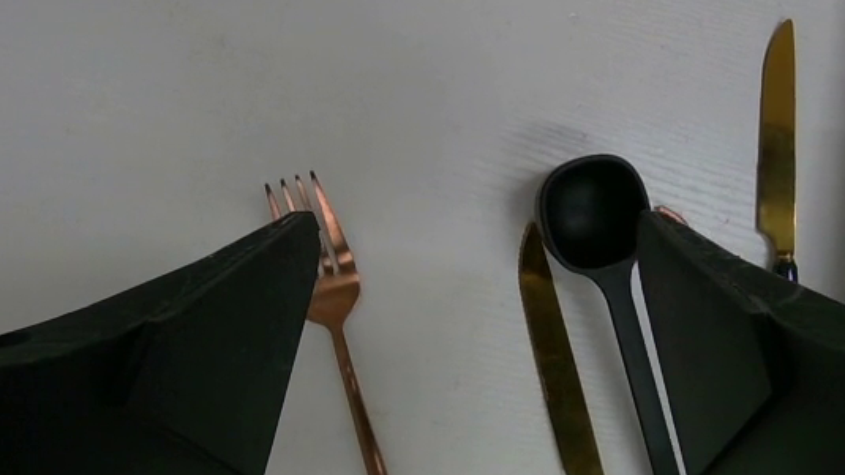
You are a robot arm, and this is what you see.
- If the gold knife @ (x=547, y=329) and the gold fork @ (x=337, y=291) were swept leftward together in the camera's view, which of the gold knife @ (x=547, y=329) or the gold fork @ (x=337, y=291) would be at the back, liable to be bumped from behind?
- The gold knife
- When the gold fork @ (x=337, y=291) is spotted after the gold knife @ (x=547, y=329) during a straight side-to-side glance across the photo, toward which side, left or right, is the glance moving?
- Left
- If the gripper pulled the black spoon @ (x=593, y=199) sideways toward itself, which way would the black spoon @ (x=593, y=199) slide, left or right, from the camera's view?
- Left
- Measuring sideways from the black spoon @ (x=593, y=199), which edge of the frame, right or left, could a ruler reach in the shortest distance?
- Right
